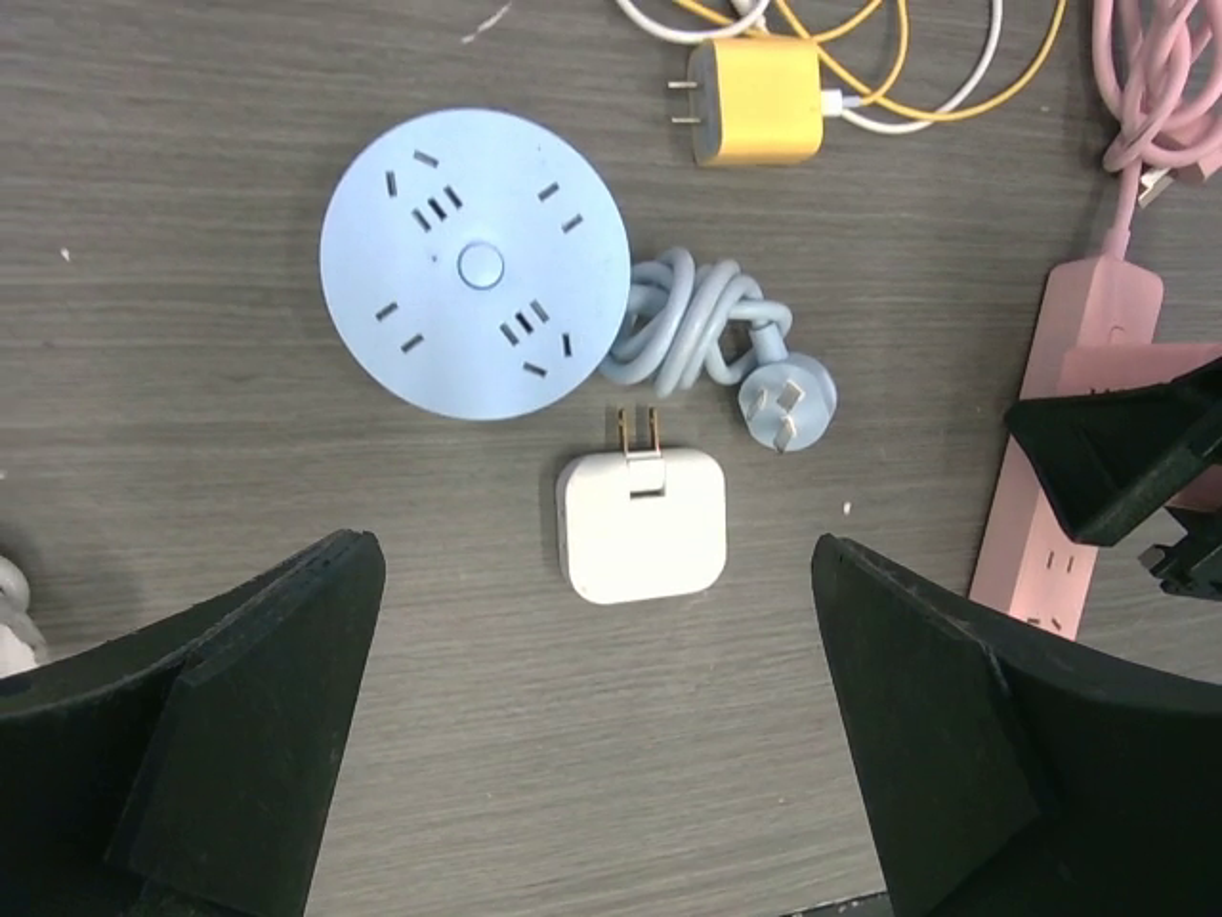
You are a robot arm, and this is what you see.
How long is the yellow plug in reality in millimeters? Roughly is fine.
~60 millimeters.
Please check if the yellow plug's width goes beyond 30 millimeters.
Yes.
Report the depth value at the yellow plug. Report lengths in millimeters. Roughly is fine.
~270 millimeters.
